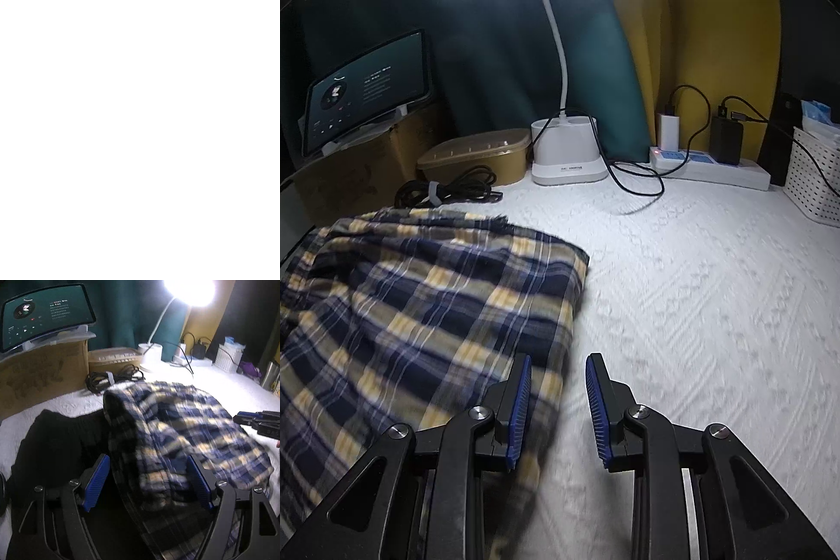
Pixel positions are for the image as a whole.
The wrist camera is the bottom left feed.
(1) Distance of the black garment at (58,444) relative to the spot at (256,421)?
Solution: 31.2 centimetres
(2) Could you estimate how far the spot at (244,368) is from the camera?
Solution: 50.0 centimetres
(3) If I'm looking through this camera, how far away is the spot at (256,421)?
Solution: 16.1 centimetres
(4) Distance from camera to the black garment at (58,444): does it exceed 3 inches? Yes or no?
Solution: yes
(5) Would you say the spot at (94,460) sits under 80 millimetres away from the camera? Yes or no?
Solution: no
